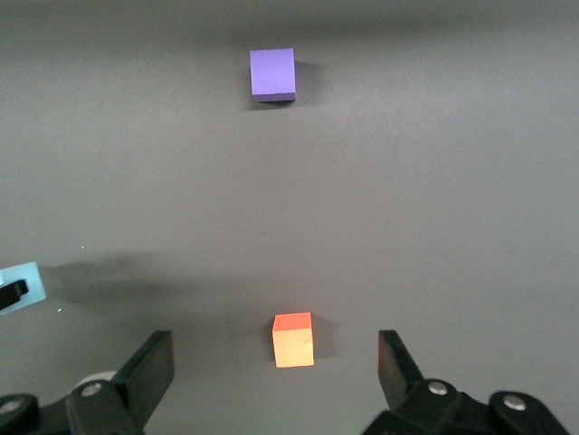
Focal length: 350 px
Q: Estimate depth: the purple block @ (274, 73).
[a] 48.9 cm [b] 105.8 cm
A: a
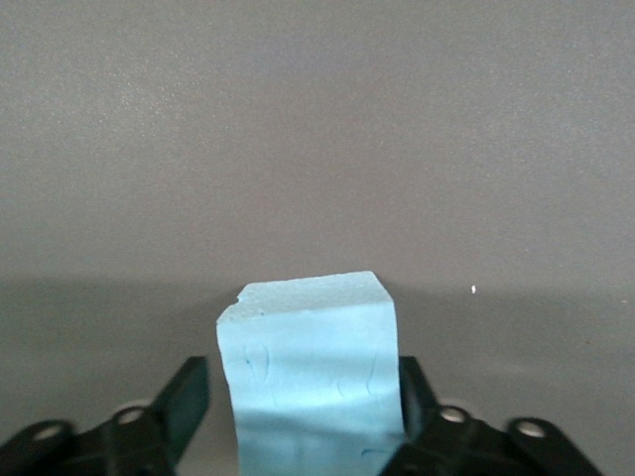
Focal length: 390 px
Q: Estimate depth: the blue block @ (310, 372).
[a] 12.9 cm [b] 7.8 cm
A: a
